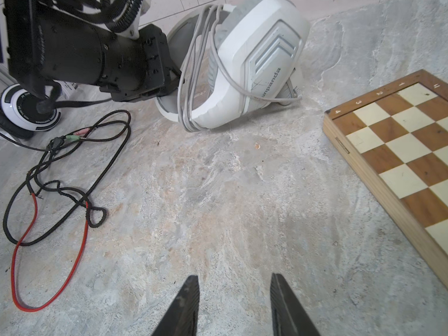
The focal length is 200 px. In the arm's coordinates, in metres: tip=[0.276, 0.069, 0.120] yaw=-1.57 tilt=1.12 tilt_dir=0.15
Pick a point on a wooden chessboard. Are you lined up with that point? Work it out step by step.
Wooden chessboard: pixel (435, 153)
Going straight down, the gripper lands at: (266, 306)
Offset right in the picture: about 0.169 m
Offset up in the picture: about 0.104 m
Picture right, in the arm's axes = (cos(yaw), sin(yaw)) = (cos(-1.57), sin(-1.57)) = (0.001, -1.000)
Picture up, in the arm's axes = (-sin(yaw), cos(yaw)) = (1.000, 0.001)
Move = offset right * picture right + offset up * picture up = 0.169 * (0.001, -1.000) + 0.104 * (1.000, 0.001) = (0.104, -0.169) m
Target = tip + move = (0.276, 0.069) + (0.104, -0.169) = (0.380, -0.100) m
Length of the move = sqrt(0.104^2 + (-0.169)^2) = 0.198 m
Lined up (within 0.02 m)? 0.198 >= 0.02, so no
